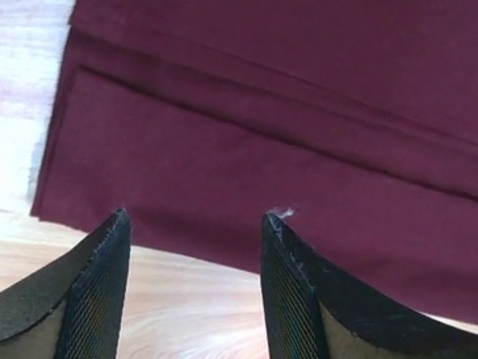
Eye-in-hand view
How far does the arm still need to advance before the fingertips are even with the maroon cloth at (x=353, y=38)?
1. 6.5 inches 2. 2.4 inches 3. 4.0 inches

3

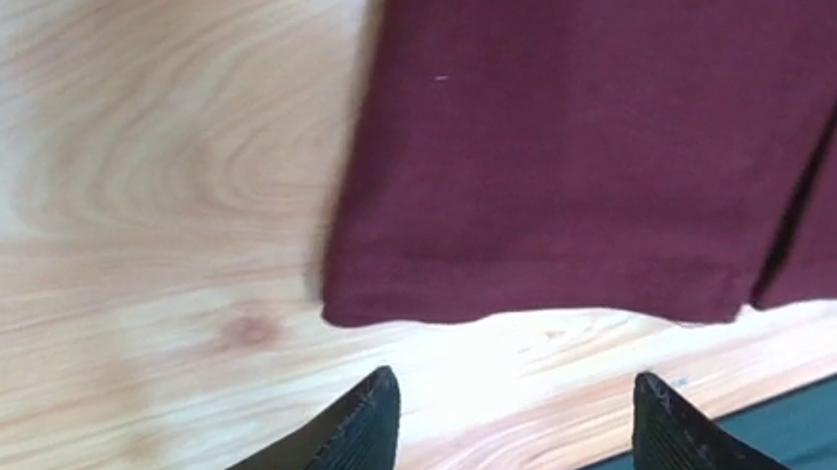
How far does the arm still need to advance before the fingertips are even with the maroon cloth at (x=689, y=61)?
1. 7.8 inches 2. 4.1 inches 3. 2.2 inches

2

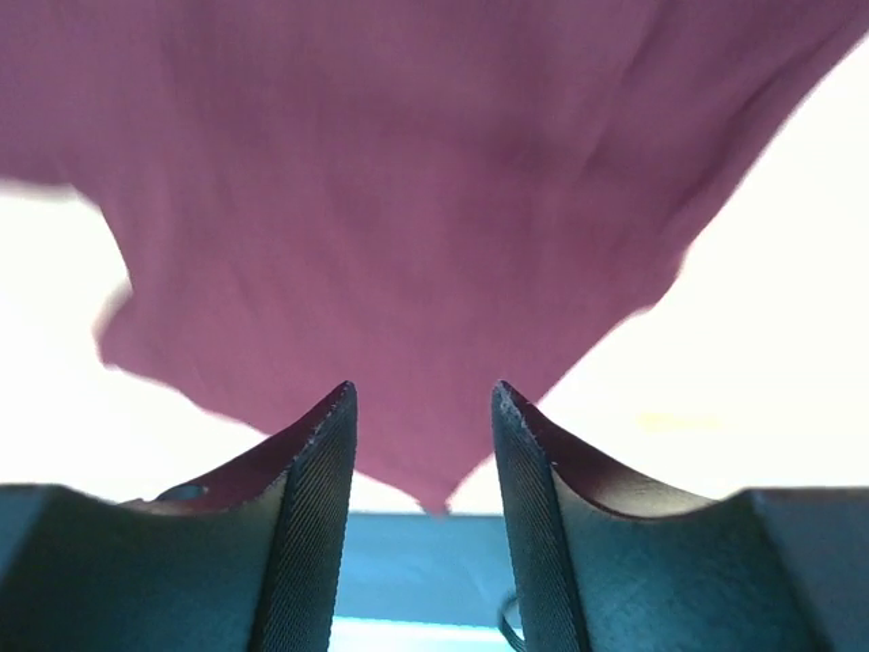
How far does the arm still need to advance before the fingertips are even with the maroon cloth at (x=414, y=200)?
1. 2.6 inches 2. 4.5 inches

1

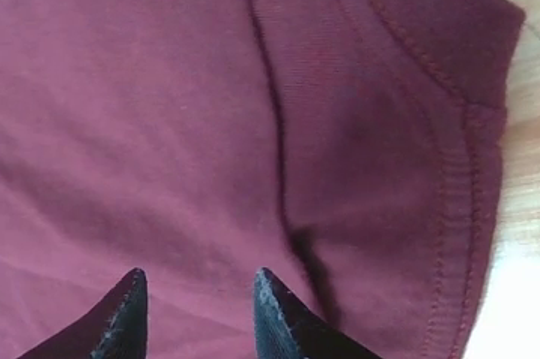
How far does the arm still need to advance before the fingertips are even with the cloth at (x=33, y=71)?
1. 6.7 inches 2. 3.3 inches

2

